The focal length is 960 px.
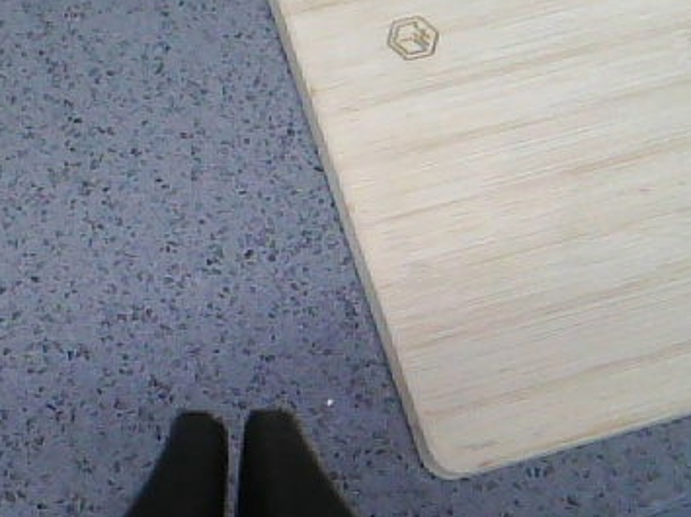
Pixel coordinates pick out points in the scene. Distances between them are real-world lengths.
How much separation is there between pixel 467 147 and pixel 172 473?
237mm

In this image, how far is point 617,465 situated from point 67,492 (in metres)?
0.166

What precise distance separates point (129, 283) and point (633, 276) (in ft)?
0.519

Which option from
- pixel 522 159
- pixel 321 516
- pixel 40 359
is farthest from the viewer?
pixel 522 159

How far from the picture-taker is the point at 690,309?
1.011 ft

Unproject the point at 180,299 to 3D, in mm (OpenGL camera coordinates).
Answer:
(-54, -13, -311)

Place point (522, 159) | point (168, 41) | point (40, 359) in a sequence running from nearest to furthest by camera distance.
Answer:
1. point (40, 359)
2. point (522, 159)
3. point (168, 41)

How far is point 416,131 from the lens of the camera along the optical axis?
0.319 meters

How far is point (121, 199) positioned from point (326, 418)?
0.100 metres

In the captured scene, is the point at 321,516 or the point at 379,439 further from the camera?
the point at 379,439

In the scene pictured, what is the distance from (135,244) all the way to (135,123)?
0.149 feet

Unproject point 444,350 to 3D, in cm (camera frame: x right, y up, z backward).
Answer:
(2.9, -2.7, -29.7)

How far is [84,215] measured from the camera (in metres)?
0.316

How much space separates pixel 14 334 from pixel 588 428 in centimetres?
17.7

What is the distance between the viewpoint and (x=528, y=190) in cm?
31.6

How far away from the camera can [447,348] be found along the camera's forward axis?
0.976 ft

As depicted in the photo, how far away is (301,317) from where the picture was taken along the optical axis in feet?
1.027

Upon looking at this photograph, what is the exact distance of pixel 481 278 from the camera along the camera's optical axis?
30.6cm

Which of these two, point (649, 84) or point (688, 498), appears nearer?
point (688, 498)

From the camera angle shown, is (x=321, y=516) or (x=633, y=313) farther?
(x=633, y=313)

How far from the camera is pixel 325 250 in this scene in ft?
1.056

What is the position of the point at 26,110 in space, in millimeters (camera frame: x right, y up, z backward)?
(-112, 52, -327)

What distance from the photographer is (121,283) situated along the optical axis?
310 mm
